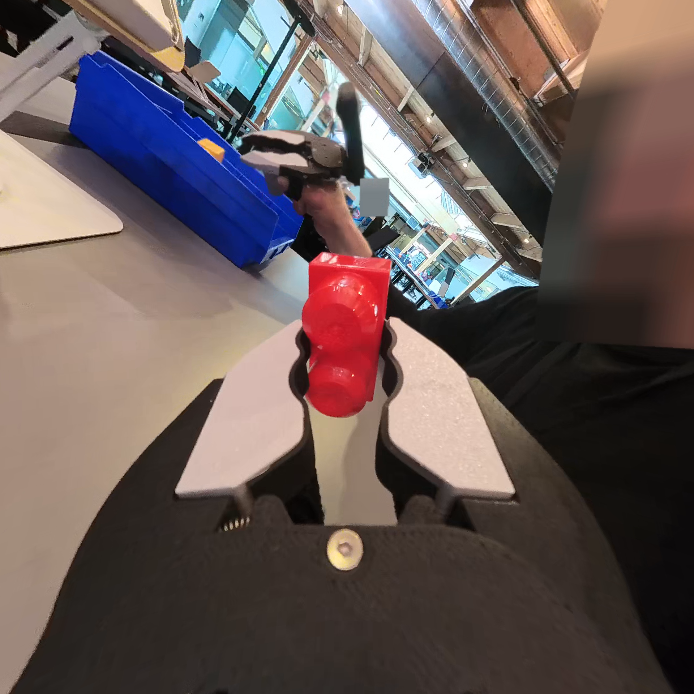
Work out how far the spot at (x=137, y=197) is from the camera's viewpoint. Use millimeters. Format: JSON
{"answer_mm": 380}
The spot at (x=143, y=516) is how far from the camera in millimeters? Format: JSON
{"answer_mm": 57}
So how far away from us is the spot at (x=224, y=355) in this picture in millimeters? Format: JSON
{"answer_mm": 280}
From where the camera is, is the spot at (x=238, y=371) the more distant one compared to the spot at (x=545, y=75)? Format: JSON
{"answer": false}
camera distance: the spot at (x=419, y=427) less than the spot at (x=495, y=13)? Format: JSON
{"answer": true}
